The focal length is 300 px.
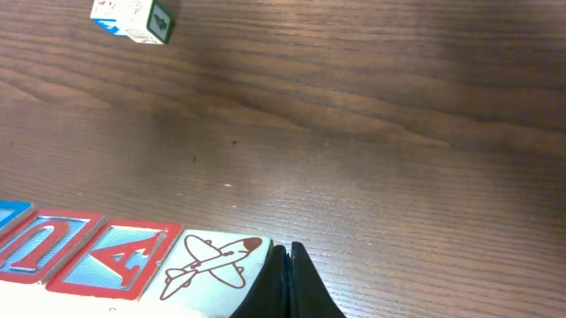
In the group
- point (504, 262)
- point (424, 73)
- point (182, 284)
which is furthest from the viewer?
point (424, 73)

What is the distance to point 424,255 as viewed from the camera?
8.19 inches

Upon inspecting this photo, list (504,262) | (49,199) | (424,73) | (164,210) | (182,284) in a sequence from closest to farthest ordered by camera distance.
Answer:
1. (182,284)
2. (504,262)
3. (424,73)
4. (164,210)
5. (49,199)

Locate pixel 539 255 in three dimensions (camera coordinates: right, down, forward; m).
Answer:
(0.168, 0.063, 0.195)

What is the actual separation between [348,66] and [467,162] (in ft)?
0.367

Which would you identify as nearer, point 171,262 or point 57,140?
point 171,262

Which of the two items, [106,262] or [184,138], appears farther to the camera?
[184,138]

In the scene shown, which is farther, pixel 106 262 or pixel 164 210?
pixel 164 210

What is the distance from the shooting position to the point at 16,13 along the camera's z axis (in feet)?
1.037

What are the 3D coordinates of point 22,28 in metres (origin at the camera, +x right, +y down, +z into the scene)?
(-0.277, -0.139, 0.311)

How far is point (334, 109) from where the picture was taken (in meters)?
0.234

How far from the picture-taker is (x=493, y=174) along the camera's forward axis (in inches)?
8.13

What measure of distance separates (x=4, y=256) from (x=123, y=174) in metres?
0.182

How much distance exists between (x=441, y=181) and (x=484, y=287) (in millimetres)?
74

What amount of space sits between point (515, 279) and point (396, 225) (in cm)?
8.1

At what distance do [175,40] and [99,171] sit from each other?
13.8 cm

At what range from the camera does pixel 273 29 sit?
0.254 m

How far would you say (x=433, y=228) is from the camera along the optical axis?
20.9 cm

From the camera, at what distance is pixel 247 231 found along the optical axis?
0.235 meters

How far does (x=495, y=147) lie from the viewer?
209 millimetres

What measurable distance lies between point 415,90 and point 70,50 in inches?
12.85

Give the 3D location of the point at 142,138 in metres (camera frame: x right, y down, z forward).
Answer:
(-0.126, -0.019, 0.265)

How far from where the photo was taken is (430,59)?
0.739ft
